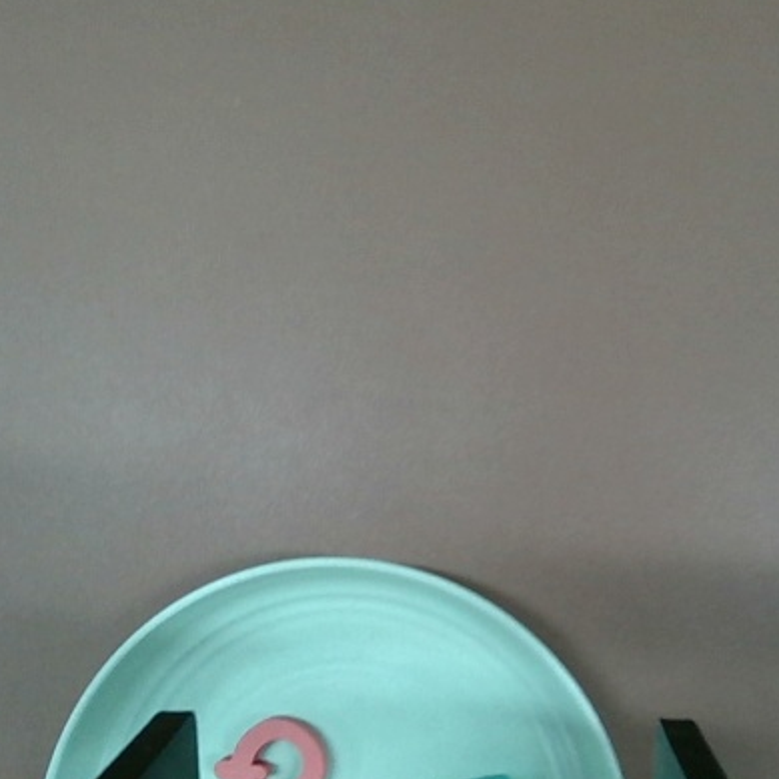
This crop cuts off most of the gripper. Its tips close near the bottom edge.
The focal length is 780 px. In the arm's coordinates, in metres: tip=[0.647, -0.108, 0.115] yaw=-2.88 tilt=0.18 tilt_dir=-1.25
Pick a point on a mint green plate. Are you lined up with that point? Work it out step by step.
Mint green plate: at (427, 689)
Going straight down, the gripper lands at: (453, 666)
Error right in the picture ≈ -0.010 m
Error up in the picture ≈ -0.009 m
Picture right, in the arm's axes = (cos(yaw), sin(yaw)) = (cos(-2.88), sin(-2.88)) = (-0.966, -0.259)
Picture up, in the arm's axes = (-sin(yaw), cos(yaw)) = (0.259, -0.966)
Move = error right × picture right + error up × picture up = -0.010 × (-0.966, -0.259) + (-0.009) × (0.259, -0.966) = (0.007, 0.011) m
Target = tip + move = (0.647, -0.108) + (0.007, 0.011) = (0.654, -0.097) m
Distance to move = √(0.007² + 0.011²) = 0.013 m
Lined up (within 0.02 m)? 0.013 < 0.02, so yes
